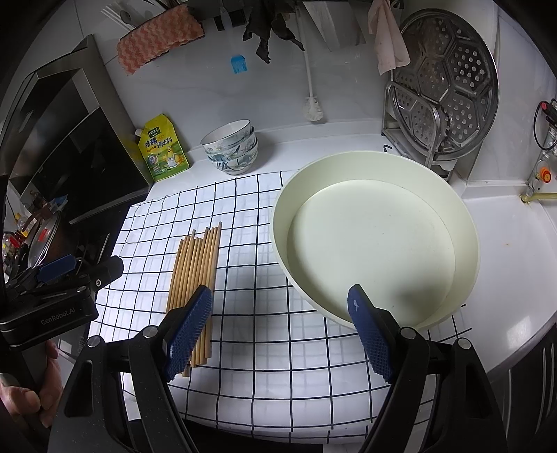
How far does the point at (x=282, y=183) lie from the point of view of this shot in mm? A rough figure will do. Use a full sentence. The point at (x=282, y=183) is at a depth of 408 mm.
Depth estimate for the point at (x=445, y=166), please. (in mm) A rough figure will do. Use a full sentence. The depth of the point at (x=445, y=166) is 284 mm.
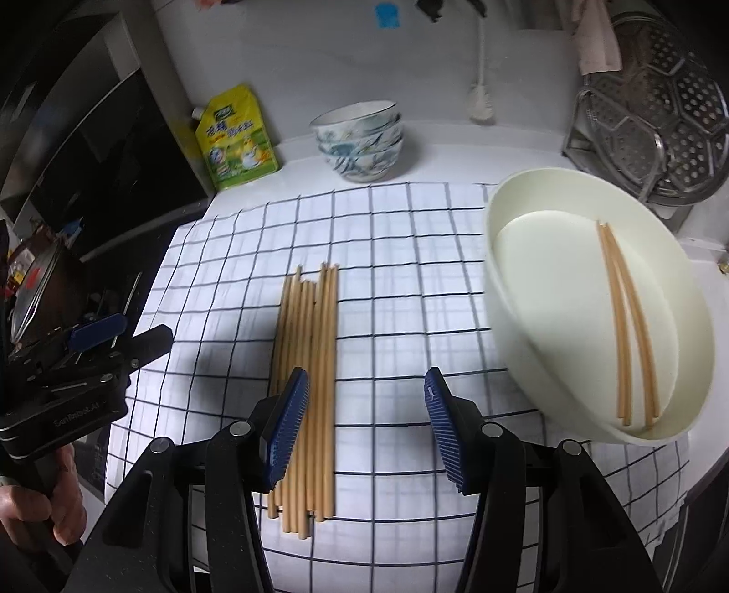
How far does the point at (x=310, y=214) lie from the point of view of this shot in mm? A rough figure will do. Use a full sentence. The point at (x=310, y=214) is at a depth of 335 mm.
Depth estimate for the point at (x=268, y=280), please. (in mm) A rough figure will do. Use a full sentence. The depth of the point at (x=268, y=280) is 300 mm.
